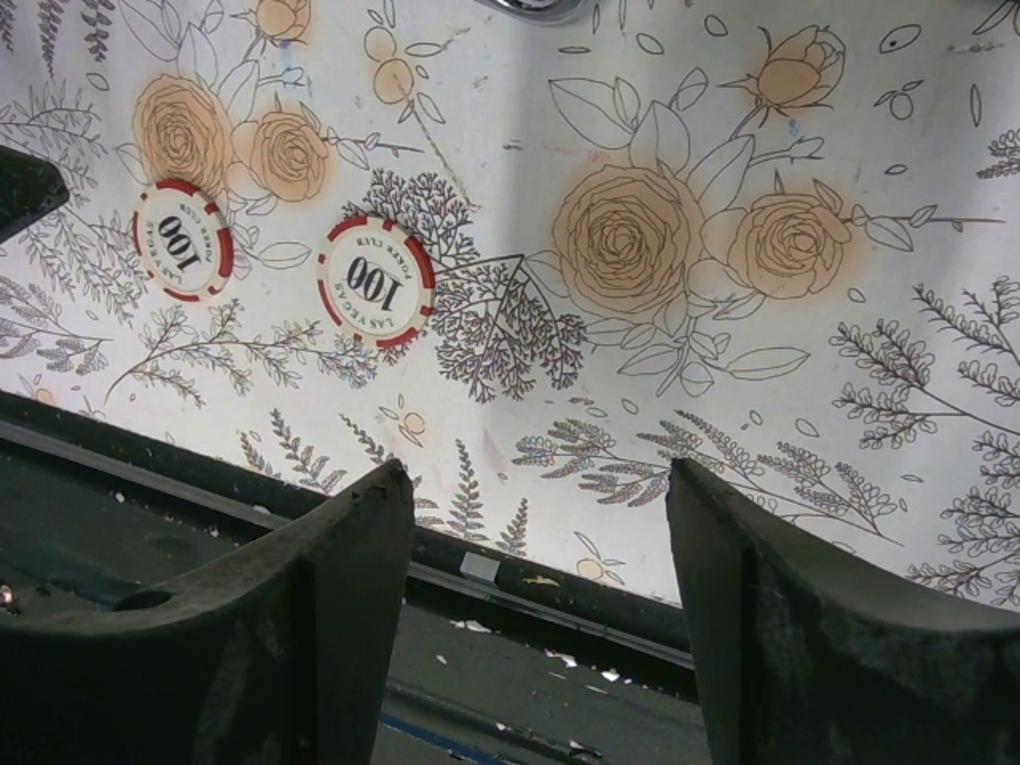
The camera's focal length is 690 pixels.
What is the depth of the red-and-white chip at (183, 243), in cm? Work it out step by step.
True size ≈ 4.0 cm
Edges: (159, 182), (205, 297)
Apparent size = √((205 − 159)² + (297 − 182)²) = 124 px
Depth = focal length × true size ÷ apparent size = 690 × 4.0 ÷ 124 = 22.3 cm
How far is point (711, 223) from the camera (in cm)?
17.4
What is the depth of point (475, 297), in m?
0.203
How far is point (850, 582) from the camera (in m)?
0.081
